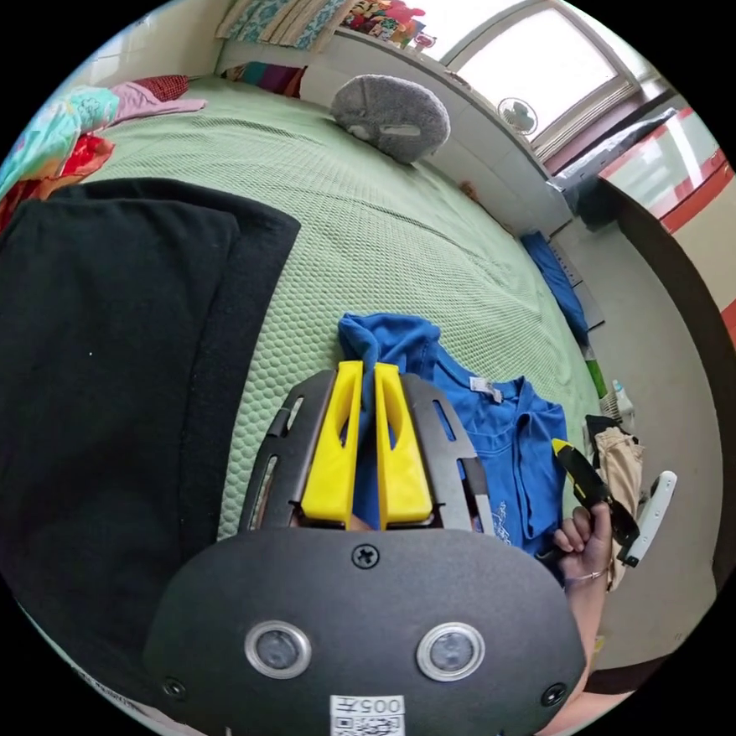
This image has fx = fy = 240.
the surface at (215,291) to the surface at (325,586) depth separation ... 4.0 inches.
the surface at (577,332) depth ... 40.5 inches.
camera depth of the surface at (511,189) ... 44.0 inches.
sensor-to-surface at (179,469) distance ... 3.7 inches.
